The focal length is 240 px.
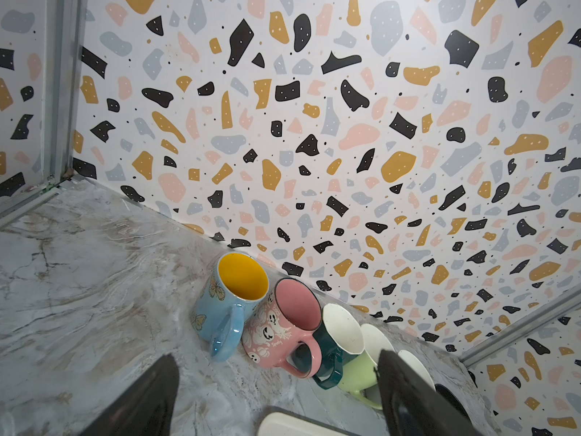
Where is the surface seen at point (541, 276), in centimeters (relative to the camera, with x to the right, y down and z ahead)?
(64.4, 14.1, 65.5)

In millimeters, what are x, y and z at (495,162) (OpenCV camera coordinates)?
(403, -102, 508)

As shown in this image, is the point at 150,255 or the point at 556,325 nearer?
the point at 150,255

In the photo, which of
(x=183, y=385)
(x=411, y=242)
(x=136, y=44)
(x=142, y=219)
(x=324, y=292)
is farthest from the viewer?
(x=324, y=292)

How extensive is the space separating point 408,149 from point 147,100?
0.487 metres

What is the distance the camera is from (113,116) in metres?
0.436

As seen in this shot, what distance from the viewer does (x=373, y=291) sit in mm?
672

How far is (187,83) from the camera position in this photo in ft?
1.363

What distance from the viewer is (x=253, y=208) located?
1.769 feet

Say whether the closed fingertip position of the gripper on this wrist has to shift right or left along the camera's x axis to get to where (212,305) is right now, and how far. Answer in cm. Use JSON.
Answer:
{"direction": "left", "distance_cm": 10.3}

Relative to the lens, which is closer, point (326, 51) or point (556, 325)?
point (326, 51)

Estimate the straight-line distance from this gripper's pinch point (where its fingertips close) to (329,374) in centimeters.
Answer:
33.3

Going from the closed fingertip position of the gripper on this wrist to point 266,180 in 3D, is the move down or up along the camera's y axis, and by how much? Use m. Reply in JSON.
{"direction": "up", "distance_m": 0.126}

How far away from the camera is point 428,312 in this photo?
2.345 ft

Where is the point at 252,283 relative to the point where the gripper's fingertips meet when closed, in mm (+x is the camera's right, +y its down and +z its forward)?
(-56, 43, 291)

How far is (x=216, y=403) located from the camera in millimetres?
316

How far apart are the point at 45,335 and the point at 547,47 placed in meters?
0.808

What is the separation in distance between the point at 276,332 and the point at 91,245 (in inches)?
12.69

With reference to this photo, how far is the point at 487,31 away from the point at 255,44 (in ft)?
1.185

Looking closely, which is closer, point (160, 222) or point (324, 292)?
point (160, 222)

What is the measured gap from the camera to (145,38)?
0.383m

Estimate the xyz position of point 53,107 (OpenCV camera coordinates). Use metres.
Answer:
(-0.396, -0.173, 0.397)

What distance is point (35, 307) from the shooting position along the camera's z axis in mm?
281

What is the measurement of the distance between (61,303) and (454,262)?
30.80 inches

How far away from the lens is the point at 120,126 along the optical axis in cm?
44.5

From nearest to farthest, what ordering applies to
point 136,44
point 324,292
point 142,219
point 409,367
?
point 409,367, point 136,44, point 142,219, point 324,292

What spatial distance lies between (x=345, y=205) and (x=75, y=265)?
1.605 ft
